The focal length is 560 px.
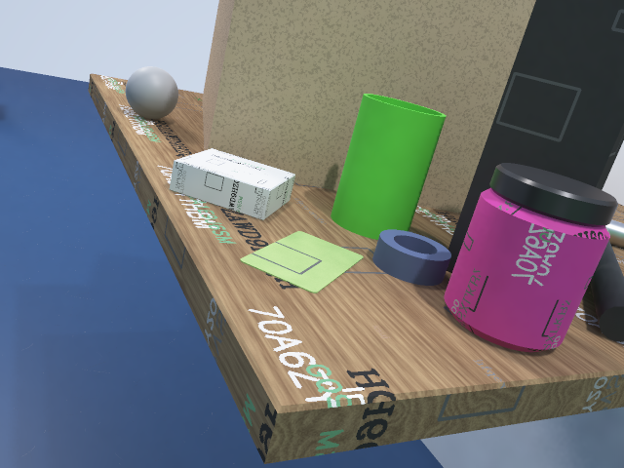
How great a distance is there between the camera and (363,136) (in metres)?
0.430

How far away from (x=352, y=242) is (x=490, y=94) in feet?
0.786

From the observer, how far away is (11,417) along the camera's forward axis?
1.077 metres

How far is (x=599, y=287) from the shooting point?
409 mm

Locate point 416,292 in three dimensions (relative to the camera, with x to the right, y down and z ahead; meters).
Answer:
(0.069, 0.038, 0.365)

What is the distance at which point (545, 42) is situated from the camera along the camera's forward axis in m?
0.354

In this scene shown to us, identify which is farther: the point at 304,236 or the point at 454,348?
the point at 304,236

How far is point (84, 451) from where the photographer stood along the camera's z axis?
1.043 m

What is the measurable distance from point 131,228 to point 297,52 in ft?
5.533

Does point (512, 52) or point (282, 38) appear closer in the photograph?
point (282, 38)

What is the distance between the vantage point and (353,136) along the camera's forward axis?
0.444 metres

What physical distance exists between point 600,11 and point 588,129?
0.230 feet

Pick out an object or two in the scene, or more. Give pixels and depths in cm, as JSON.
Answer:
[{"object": "jar", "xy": [528, 256], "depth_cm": 29.7}, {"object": "box", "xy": [232, 182], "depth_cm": 41.8}, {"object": "ball", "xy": [151, 93], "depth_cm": 62.0}]

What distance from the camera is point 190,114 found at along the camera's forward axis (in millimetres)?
740

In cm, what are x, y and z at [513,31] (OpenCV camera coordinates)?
(19.2, -19.3, 52.9)

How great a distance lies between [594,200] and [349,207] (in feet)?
0.640

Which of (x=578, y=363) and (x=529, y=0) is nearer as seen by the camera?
(x=578, y=363)

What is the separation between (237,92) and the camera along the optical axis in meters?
0.503
